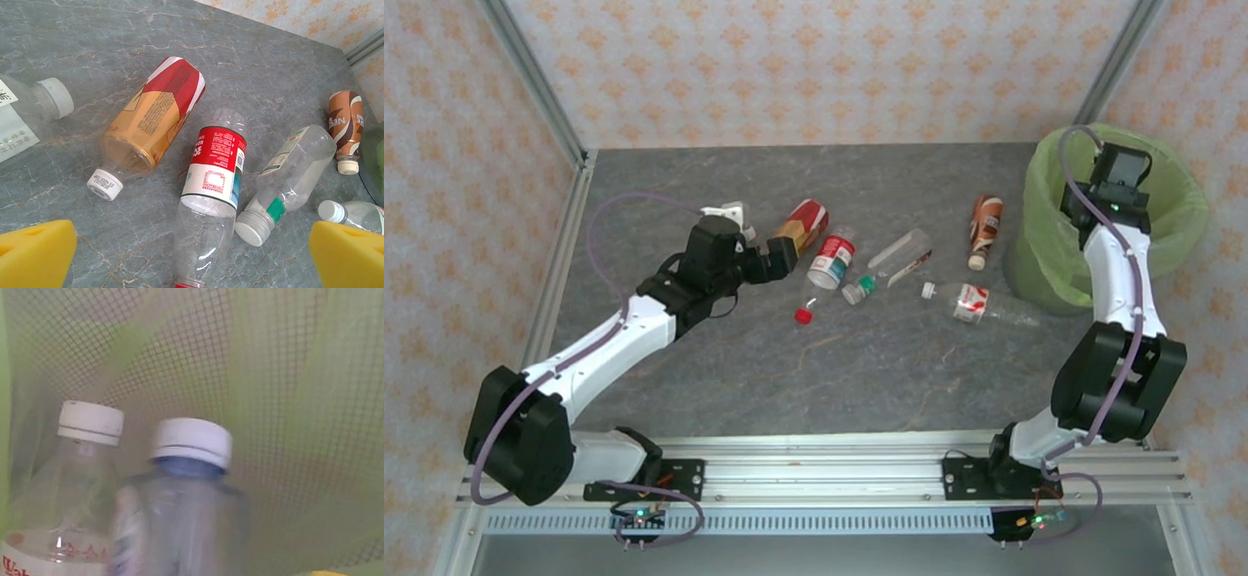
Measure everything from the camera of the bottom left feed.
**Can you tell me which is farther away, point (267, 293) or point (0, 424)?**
Point (0, 424).

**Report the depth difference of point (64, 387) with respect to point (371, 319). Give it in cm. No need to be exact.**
5 centimetres.

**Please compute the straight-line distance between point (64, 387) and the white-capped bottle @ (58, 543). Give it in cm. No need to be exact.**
7 centimetres.

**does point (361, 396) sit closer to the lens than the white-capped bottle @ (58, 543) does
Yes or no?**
Yes.

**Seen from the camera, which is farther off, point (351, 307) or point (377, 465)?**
Point (377, 465).

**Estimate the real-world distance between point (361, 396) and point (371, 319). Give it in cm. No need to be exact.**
3 centimetres.

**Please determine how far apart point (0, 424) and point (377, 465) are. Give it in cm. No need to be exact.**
15 centimetres.

